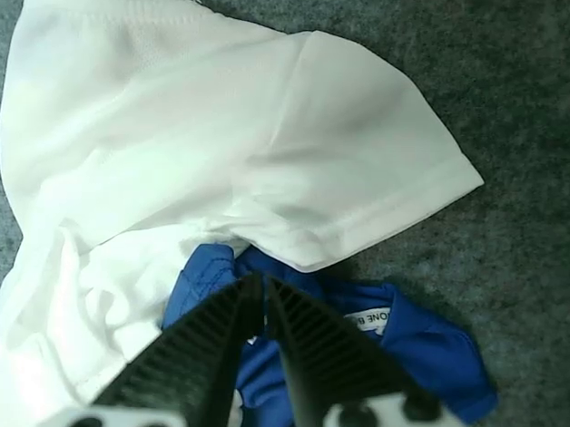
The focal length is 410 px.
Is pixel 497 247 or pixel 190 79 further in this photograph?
pixel 497 247

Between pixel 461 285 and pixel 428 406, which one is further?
pixel 461 285

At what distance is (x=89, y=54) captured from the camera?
0.168 meters

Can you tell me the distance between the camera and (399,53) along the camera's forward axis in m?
0.184

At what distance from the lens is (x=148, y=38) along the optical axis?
0.172m

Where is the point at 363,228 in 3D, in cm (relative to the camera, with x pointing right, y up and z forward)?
(3.5, -0.7, 18.4)

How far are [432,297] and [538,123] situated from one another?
0.094 metres

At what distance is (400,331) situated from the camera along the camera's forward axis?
192mm

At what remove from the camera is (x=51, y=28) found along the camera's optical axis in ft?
0.542

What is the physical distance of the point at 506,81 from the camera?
18.2cm

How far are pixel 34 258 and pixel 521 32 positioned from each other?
23.6 centimetres

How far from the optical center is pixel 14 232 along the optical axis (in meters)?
0.223

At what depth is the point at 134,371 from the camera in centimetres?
8.8

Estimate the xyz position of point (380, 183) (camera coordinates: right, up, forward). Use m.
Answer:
(0.043, 0.014, 0.185)

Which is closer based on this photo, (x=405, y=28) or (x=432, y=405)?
(x=432, y=405)

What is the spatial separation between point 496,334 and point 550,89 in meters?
0.119

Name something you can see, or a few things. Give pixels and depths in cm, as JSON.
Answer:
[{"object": "crumpled white shirt", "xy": [179, 133], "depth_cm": 18.0}, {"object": "blue shirt", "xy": [423, 345], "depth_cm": 20.1}]

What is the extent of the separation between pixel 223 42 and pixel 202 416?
0.503 ft
